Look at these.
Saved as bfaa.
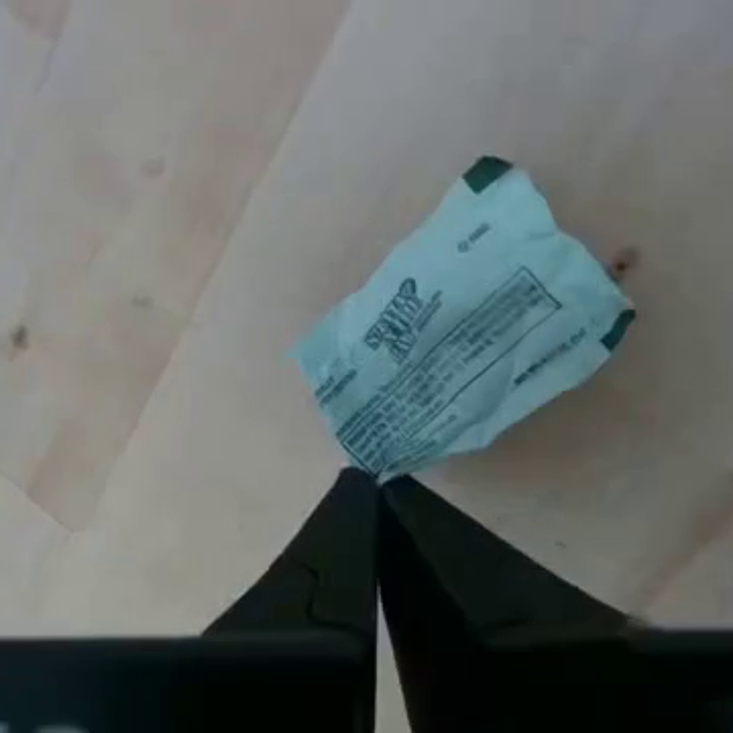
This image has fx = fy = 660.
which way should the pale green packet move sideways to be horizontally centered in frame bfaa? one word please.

Left

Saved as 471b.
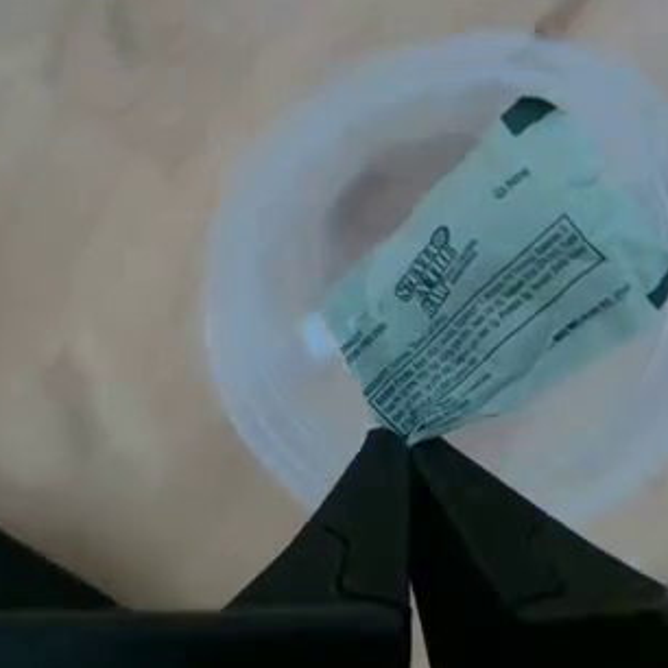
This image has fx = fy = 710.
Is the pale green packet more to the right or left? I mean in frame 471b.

Right

